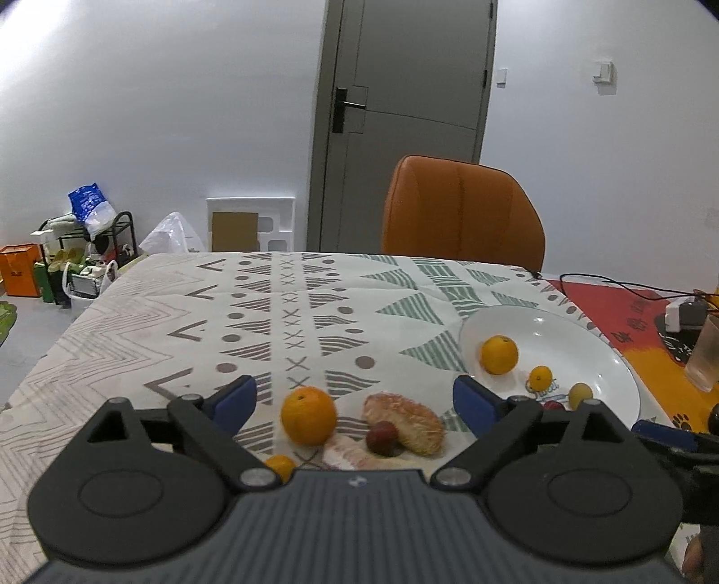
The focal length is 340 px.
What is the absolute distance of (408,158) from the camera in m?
0.737

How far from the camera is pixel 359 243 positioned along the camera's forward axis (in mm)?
1776

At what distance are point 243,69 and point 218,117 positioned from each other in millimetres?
270

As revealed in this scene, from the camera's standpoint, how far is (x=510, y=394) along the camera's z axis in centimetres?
28.1

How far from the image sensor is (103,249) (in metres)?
1.419

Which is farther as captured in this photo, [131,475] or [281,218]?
[281,218]

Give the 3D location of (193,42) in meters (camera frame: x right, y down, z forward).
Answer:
(-0.796, -1.263, 1.121)

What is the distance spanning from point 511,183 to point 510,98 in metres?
0.869

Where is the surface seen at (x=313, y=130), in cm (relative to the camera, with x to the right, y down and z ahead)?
(-20.7, -82.1, 146.6)

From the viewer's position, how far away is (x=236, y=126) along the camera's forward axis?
1.394 meters

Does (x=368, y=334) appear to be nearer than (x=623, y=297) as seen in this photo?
Yes

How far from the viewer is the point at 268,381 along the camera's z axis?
0.268m

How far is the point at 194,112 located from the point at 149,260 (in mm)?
1297

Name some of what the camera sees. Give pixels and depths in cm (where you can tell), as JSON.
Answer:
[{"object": "dark red fruit", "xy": [382, 439], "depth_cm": 21.7}, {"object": "charger", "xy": [681, 312]}, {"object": "plate", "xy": [562, 333], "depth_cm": 33.9}, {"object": "orange chair", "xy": [463, 211], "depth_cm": 80.9}, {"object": "plastic cup", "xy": [708, 355]}, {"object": "bread roll", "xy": [405, 422], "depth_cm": 23.7}]

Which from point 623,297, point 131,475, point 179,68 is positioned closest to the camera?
point 131,475

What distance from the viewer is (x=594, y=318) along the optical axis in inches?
17.72

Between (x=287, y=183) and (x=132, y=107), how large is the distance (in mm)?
970

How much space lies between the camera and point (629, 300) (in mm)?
540
